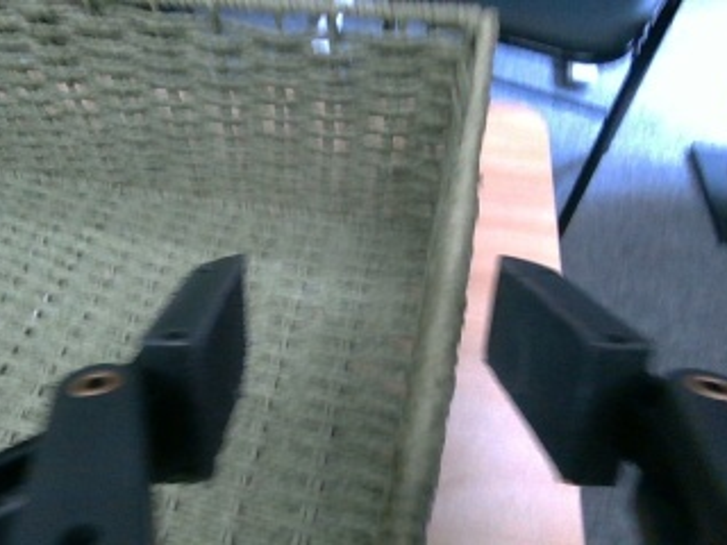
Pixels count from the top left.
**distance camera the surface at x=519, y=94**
1351mm

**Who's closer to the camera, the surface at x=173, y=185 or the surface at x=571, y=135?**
the surface at x=173, y=185

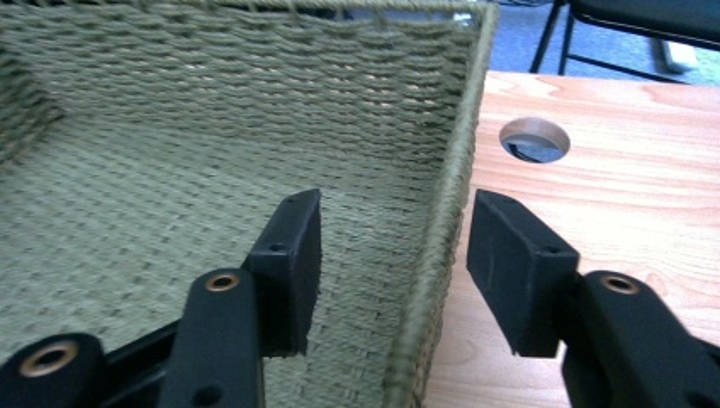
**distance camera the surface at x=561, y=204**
236mm

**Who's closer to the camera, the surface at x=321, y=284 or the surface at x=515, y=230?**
the surface at x=515, y=230

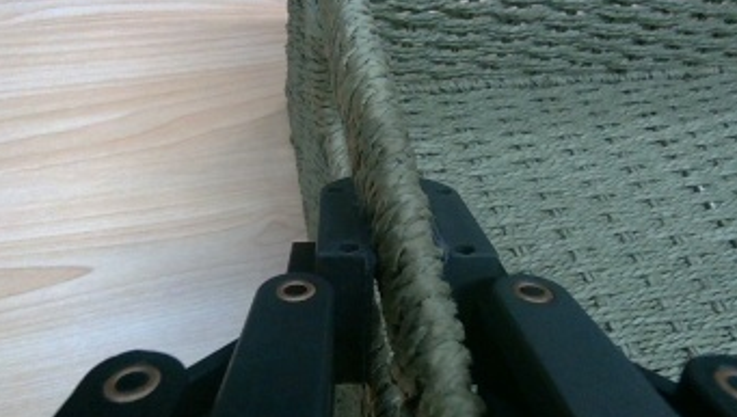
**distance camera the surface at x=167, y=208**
194mm

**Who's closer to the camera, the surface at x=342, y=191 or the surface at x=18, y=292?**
the surface at x=342, y=191

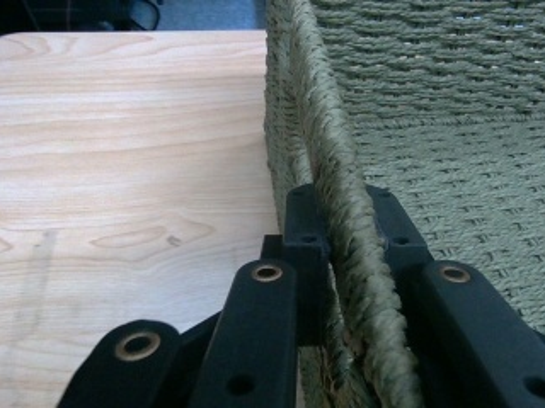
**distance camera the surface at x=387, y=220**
86mm

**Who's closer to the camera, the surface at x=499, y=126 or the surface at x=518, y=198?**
the surface at x=518, y=198

